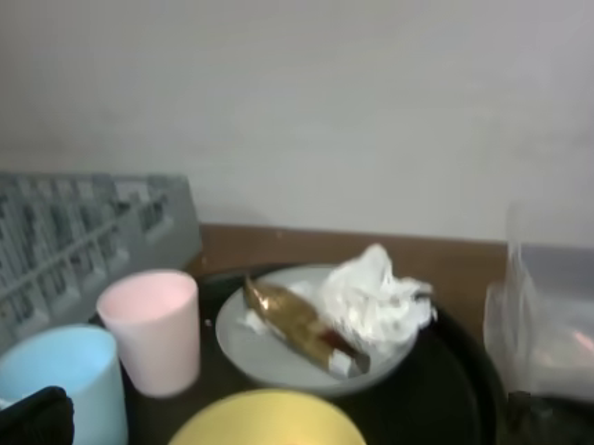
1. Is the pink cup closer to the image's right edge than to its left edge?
No
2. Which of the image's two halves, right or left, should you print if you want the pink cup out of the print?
Right
